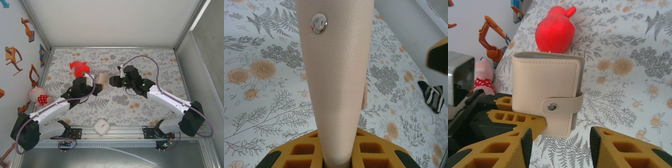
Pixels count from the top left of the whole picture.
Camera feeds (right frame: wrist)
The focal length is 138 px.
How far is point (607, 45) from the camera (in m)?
0.34
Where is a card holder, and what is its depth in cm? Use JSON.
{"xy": [544, 84], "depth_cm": 14.0}
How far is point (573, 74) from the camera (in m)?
0.13
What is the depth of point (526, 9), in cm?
70.7
